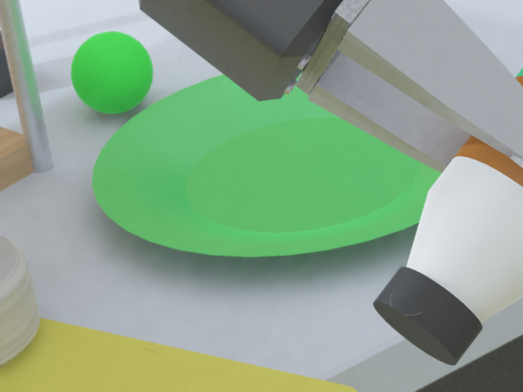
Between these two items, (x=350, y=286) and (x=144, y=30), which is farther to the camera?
(x=144, y=30)

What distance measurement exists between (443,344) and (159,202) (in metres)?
0.367

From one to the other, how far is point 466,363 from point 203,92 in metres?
0.224

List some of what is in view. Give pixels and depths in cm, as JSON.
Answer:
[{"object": "plate", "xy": [254, 175], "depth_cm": 102.8}]

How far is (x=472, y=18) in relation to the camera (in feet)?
3.776

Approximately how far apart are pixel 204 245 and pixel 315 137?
0.384 feet

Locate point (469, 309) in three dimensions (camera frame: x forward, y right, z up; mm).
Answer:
(656, 59, -33)

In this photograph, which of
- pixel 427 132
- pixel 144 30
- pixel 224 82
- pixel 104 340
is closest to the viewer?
pixel 427 132

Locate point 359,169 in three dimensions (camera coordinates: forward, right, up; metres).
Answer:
(1.019, 0.043, 0.012)

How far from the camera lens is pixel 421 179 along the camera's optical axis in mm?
1000

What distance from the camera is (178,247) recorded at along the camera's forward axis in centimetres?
95.6

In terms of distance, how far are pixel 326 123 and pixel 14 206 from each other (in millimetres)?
149

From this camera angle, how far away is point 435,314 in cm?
65.3

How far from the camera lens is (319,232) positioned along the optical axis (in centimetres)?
96.4

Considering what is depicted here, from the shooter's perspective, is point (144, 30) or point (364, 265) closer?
point (364, 265)

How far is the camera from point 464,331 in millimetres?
657

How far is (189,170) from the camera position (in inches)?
40.97

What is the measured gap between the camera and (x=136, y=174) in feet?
3.372
